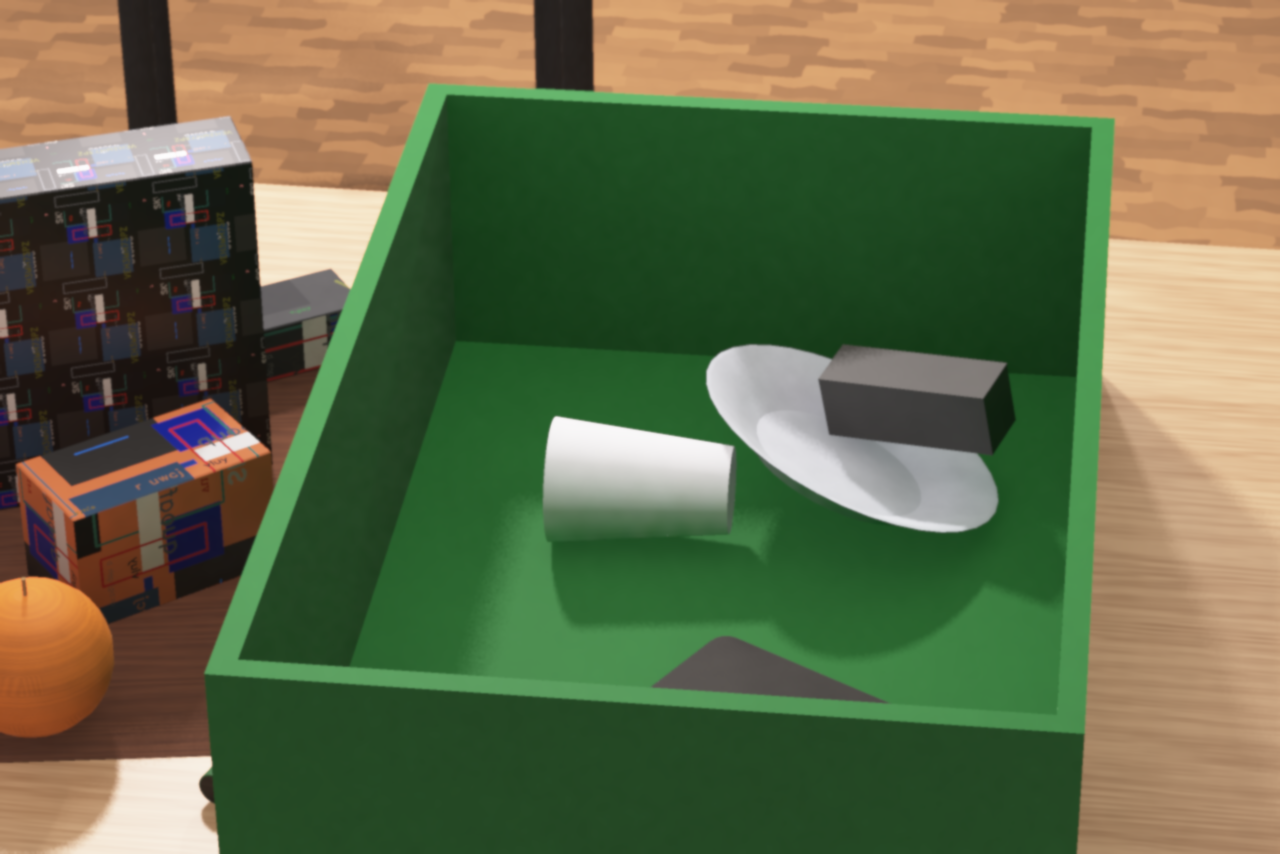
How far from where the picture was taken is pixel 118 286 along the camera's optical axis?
215.8 centimetres

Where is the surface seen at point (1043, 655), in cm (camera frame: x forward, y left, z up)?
(207.7, -21.5, -12.2)

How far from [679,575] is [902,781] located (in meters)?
0.402

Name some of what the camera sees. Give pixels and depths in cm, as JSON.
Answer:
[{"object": "box", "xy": [147, 509], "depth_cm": 209.2}, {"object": "block", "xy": [917, 399], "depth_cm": 217.3}]

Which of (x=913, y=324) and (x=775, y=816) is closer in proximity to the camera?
(x=775, y=816)

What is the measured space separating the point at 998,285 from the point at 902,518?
7.90 inches

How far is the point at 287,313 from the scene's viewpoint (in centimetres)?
232.3

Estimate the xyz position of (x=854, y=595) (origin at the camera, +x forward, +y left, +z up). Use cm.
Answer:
(212.6, -11.7, -9.2)

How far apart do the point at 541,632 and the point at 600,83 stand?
1.984m

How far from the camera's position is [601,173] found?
2.288 m

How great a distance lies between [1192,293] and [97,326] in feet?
2.256

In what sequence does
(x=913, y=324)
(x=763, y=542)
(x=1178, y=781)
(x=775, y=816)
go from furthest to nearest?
(x=913, y=324) → (x=763, y=542) → (x=1178, y=781) → (x=775, y=816)

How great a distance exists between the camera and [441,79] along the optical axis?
13.246 ft

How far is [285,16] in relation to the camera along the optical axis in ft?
13.672

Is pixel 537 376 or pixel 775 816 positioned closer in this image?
pixel 775 816

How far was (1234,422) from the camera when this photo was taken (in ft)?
7.484

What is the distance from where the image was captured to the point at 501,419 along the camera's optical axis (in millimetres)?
2284

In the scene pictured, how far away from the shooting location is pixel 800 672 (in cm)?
205.1
